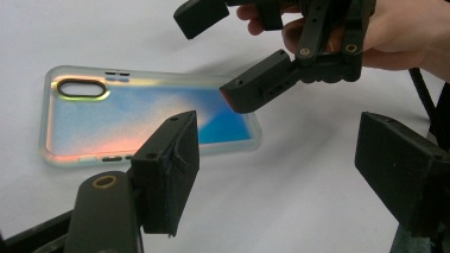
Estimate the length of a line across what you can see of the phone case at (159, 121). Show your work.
True span ≈ 15.7 cm
Endpoints: (43, 114), (260, 128)
Span in pixels = √((260 − 43)² + (128 − 114)²) = 217 px
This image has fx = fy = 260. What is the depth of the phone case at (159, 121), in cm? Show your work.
Depth = focal length × true span / span in pixels = 260 × 15.7 / 217 = 18.8 cm
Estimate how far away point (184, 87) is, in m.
0.224
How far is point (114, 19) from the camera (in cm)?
24.0
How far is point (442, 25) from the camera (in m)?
0.188
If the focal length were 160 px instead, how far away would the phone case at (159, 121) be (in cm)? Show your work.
Depth = focal length × true span / span in pixels = 160 × 15.7 / 217 = 11.6 cm
